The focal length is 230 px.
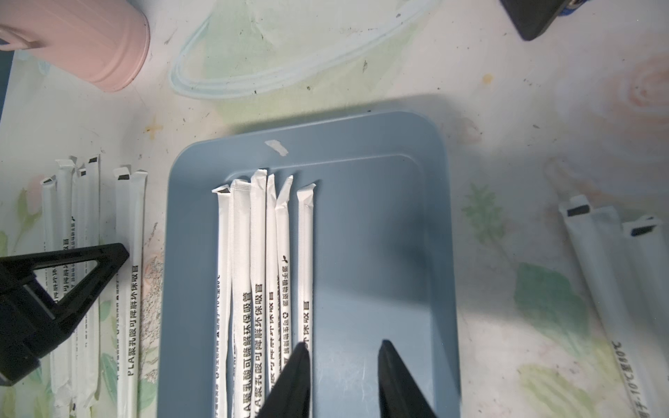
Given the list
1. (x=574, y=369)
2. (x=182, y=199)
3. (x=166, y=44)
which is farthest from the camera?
(x=166, y=44)

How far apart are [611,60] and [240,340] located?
29.8 cm

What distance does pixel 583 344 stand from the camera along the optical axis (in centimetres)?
13.1

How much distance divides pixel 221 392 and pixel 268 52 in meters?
0.266

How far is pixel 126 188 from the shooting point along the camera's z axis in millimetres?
240

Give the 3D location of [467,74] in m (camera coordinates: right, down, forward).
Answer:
(0.089, -0.090, 0.161)

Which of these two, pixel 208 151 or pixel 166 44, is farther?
pixel 166 44

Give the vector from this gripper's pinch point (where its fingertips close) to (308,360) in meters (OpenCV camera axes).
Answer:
(-0.011, 0.000, -0.007)

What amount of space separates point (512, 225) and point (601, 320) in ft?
0.210

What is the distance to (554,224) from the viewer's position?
14.0cm

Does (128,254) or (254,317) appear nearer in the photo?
(254,317)

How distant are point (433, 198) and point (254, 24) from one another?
21.4 cm

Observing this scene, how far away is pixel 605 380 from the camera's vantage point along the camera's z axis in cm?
12.8

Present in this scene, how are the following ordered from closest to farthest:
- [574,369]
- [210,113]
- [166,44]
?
[574,369]
[210,113]
[166,44]

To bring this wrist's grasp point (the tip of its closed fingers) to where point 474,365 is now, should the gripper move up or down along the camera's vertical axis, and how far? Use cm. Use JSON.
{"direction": "down", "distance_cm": 3.5}

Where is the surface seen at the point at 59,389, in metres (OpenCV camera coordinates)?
(-0.284, 0.165, 0.239)

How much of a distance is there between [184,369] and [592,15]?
0.346 metres

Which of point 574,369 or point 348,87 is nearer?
point 574,369

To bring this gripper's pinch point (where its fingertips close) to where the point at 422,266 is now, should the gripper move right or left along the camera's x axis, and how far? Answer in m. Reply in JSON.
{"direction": "right", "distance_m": 0.056}

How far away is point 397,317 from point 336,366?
0.179ft

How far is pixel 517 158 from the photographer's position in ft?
0.486

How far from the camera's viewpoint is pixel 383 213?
0.544 ft

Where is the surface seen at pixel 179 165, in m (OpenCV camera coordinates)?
(-0.114, -0.034, 0.170)

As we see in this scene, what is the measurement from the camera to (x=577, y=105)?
0.142 metres

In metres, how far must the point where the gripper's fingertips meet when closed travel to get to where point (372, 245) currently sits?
0.081

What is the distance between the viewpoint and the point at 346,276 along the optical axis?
0.169 metres

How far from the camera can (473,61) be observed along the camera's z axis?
0.160 m
